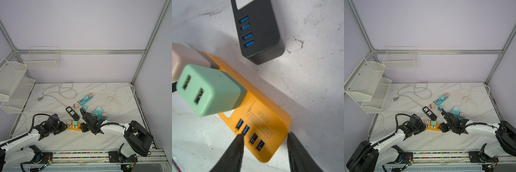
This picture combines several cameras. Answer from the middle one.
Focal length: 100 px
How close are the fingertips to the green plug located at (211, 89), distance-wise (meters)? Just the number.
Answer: 0.064
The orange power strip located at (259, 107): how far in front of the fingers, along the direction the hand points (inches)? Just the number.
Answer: 0.8
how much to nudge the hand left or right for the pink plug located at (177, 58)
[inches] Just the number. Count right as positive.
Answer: -3.0
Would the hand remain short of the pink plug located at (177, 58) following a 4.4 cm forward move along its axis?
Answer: no
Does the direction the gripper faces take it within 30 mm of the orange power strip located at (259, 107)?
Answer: yes
